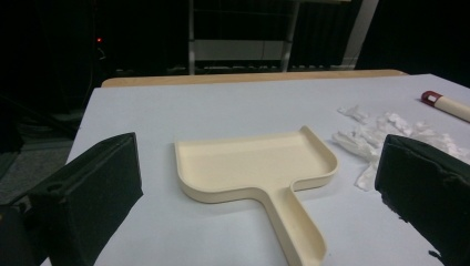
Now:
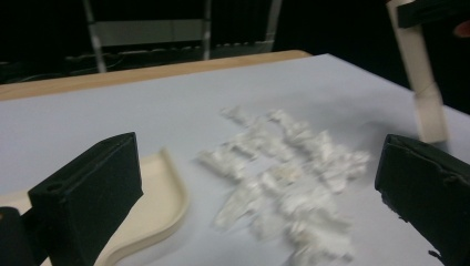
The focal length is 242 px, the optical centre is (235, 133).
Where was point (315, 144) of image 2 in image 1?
[439, 141]
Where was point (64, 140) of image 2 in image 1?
[224, 113]
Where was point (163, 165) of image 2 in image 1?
[306, 138]
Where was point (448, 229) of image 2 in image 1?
on the gripper
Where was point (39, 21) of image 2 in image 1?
[153, 38]
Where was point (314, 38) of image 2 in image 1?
[403, 62]
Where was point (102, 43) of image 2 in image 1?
[196, 58]
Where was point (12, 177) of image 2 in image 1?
[200, 131]
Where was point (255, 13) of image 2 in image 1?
[334, 38]
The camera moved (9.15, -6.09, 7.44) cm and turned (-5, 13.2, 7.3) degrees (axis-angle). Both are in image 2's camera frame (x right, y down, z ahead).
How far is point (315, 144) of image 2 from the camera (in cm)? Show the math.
Same point in image 1: (439, 141)
Lens distortion: small
Corrected for the turn = (439, 141) rotated by (5, -13.2, -7.3) degrees = (357, 101)
Parallax in y = 101 - 144 = -43 px
Pixels from centre = 101 - 133 = -32 px
Depth = (focal length * move down - pixels from centre * move ahead) / parallax = (242 * (-6.09) - (-32) * 7.44) / (-43) = (-1473.78 - (-238.08)) / (-43) = -1235.7 / (-43) = 28.7 cm
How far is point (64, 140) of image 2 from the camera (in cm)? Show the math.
Same point in image 1: (224, 113)
Lens distortion: small
Corrected for the turn = (224, 113) rotated by (5, -13.2, -7.3) degrees = (162, 96)
Parallax in x = 162 - 64 = 98 px
Pixels from centre = 162 - 235 = -73 px
Depth = (focal length * move right - pixels from centre * move ahead) / parallax = (242 * 9.15 - (-73) * 7.44) / 98 = (2214.3 - (-543.12)) / 98 = 2757.42 / 98 = 28.1 cm
